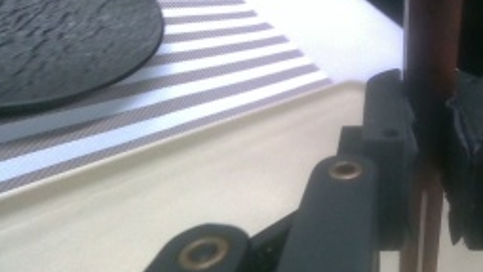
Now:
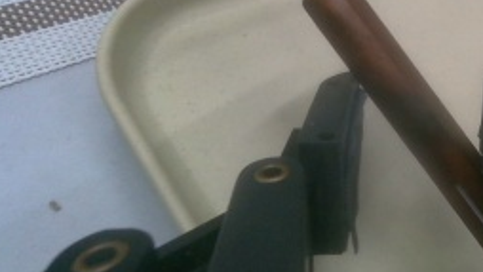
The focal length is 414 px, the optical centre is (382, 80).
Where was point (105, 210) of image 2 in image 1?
out of view
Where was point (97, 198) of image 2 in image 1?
out of view
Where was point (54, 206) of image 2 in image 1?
out of view
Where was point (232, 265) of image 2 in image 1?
on the gripper
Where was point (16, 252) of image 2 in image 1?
out of view
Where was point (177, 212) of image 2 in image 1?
out of view
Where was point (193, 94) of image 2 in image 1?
out of view
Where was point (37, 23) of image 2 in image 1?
out of view
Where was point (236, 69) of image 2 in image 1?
out of view
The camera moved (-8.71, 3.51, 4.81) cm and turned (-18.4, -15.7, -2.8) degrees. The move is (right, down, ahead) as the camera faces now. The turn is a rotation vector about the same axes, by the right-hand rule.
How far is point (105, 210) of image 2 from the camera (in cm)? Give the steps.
Same point in image 1: out of view, so can't triangulate
Estimated depth ≈ 9.7 cm
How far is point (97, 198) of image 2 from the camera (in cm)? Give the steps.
Same point in image 1: out of view, so can't triangulate
Estimated depth ≈ 9.8 cm
